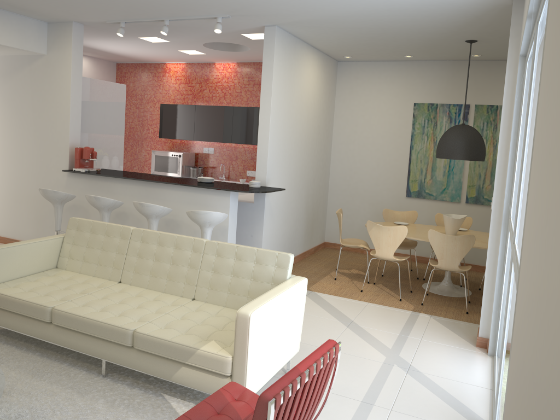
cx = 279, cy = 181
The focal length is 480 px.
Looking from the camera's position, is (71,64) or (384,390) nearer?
(384,390)

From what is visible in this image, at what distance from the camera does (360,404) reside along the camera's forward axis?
3377 millimetres

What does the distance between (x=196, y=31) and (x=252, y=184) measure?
233 cm

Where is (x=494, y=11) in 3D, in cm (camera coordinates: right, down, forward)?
(211, -167, 476)

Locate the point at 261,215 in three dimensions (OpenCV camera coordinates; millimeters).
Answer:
(-232, 434, 6121)

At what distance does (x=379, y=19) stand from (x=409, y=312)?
325 cm

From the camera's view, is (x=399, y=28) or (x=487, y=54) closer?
(x=399, y=28)

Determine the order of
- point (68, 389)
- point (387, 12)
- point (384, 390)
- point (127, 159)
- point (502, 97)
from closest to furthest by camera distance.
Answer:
point (68, 389)
point (384, 390)
point (387, 12)
point (502, 97)
point (127, 159)

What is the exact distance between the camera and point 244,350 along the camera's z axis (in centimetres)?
297

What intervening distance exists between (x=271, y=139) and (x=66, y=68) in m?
2.98

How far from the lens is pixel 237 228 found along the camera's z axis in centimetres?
628

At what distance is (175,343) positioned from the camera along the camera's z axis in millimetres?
3175

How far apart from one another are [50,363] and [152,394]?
924 millimetres

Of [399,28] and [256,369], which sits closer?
[256,369]

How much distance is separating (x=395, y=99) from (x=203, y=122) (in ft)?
11.4

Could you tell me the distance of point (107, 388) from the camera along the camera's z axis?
11.0 feet

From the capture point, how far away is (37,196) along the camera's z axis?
688 cm

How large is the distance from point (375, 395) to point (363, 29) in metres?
4.13

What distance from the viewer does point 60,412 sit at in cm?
304

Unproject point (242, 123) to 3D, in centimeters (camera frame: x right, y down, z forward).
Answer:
(-66, -103, 858)

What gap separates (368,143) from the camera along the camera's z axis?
8023mm

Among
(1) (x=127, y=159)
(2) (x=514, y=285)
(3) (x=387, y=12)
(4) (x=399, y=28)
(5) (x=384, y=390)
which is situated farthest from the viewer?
(1) (x=127, y=159)

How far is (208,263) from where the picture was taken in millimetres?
4002
